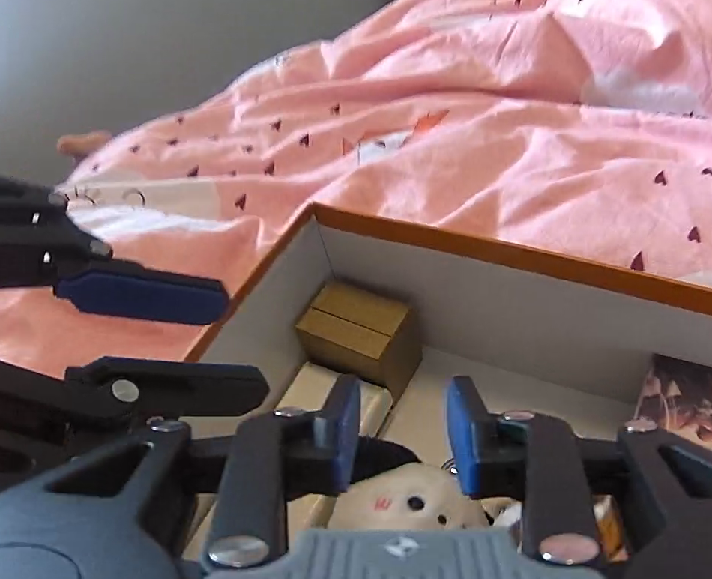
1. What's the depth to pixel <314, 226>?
I'd say 0.329 meters.
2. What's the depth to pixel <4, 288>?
I'd say 0.151 meters.
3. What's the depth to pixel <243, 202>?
I'd say 0.512 meters.
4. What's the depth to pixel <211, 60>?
I'd say 1.507 meters.
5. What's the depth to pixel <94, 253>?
I'd say 0.167 meters.
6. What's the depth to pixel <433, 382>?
I'd say 0.352 meters.
